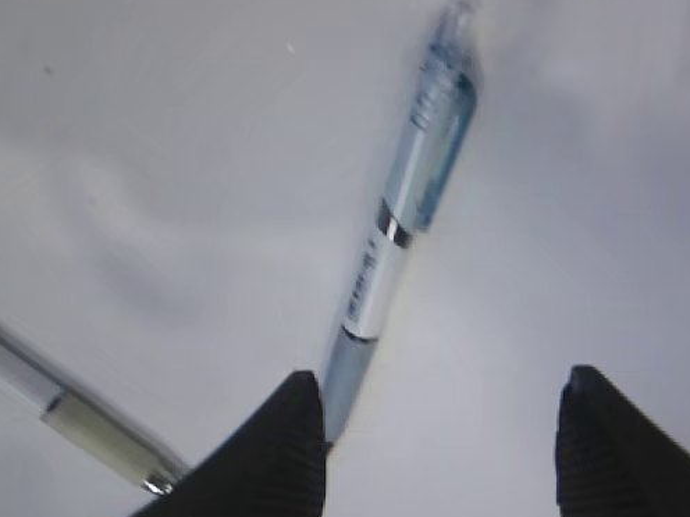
Question: How much more must the gripper move forward for its fingers to be level with the pen at x=444, y=103? I need it in mm. Return JSON.
Answer: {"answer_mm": 71}

Question: To center the pen at x=444, y=103 on the gripper's axis, what sideways and vertical motion is required? I need it in mm. Return JSON. Count right and down as positive.
Answer: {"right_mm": 4, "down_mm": -34}

